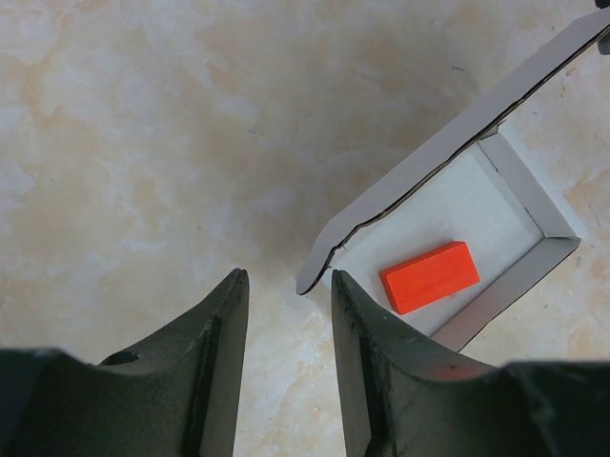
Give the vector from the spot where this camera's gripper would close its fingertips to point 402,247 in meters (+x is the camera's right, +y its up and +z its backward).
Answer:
(0.063, 0.008, -0.095)

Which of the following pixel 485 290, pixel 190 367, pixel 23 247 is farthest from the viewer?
pixel 485 290

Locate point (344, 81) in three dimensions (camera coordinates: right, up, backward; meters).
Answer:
(0.023, 0.086, -0.241)

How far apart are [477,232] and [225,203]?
5.88 inches

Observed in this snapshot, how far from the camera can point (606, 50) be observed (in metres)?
0.149

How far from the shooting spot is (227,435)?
0.330ft

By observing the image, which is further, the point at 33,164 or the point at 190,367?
the point at 33,164

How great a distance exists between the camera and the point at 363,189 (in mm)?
243

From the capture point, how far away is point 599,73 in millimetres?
261

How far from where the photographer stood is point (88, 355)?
0.732ft

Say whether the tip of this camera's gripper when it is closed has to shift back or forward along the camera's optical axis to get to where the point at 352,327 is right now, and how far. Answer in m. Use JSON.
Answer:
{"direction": "back", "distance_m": 0.052}

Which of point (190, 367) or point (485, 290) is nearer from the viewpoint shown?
point (190, 367)

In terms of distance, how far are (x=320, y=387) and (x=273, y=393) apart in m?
0.028

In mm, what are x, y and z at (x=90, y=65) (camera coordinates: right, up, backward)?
(-120, 91, -224)

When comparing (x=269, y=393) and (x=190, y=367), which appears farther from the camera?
(x=269, y=393)

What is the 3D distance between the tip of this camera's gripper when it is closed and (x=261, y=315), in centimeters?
9.3

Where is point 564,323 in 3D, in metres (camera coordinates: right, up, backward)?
(0.160, -0.058, -0.257)

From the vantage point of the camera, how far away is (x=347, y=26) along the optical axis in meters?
0.242

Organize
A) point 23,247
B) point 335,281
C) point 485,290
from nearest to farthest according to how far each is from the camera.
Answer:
point 335,281 < point 23,247 < point 485,290

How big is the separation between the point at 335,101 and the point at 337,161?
3.5 cm

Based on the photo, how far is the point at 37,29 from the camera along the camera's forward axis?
0.724 ft

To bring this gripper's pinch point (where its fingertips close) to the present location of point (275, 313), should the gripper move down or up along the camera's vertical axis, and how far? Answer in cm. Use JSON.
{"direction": "down", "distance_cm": 3.0}

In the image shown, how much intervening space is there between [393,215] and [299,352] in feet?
0.317

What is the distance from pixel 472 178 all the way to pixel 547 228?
0.053m

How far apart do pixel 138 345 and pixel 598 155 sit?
0.946 feet

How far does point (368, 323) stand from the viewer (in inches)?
3.80

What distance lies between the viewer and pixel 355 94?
242mm
